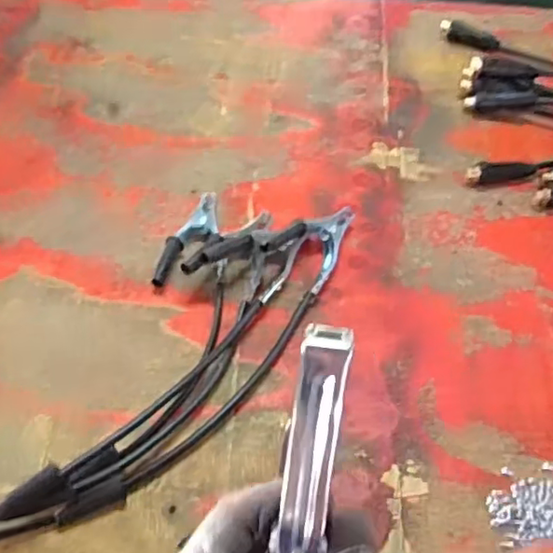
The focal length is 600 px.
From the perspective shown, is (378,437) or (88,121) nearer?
(378,437)

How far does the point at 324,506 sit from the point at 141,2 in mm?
1005

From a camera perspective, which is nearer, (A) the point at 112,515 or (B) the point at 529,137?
(A) the point at 112,515

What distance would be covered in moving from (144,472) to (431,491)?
0.273 meters

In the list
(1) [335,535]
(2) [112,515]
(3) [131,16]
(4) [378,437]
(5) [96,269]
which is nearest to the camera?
(1) [335,535]

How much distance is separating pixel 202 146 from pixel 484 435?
519 millimetres

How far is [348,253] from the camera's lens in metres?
0.739

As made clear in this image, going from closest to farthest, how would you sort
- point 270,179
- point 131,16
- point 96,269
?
point 96,269 → point 270,179 → point 131,16

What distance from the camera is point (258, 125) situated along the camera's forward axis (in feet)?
2.892

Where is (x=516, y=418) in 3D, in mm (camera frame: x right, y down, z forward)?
(243, 148, 601)

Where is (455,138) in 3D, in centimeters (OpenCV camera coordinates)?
(25.0, -18.1, 90.3)

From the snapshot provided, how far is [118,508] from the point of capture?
520 mm

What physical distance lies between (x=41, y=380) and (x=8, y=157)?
1.128ft

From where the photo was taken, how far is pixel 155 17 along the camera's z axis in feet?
3.339

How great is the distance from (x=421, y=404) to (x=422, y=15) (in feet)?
2.408

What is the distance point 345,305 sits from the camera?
0.684 m

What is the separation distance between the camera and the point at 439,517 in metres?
0.532

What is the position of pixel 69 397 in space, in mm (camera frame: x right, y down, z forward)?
(-210, 126, 594)

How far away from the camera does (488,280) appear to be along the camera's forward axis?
2.353ft

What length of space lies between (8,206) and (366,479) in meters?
0.535

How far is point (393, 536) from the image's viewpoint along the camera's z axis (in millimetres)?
517

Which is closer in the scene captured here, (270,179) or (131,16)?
(270,179)

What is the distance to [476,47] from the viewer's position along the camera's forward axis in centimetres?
103.4
